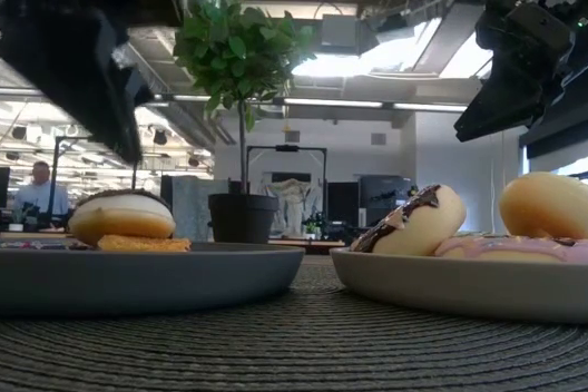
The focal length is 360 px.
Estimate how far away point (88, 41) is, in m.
0.206
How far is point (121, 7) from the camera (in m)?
0.246
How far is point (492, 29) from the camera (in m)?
0.371
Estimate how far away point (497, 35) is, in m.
0.375
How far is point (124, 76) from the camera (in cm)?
25.4
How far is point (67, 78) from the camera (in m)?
0.209
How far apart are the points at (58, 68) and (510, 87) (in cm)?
35.9
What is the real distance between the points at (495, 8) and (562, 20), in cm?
9.1
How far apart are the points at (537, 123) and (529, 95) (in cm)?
9.8
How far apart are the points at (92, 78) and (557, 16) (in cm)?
32.7
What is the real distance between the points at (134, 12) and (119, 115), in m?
0.089
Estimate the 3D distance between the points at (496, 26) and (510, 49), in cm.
3.9
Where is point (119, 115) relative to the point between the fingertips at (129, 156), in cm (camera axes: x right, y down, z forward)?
0.1, -2.3, -1.4
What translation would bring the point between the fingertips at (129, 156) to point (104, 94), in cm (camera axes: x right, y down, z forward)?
-0.5, -3.4, -1.8
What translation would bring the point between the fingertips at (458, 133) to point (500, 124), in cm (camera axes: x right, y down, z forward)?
4.5, -1.0, 0.1
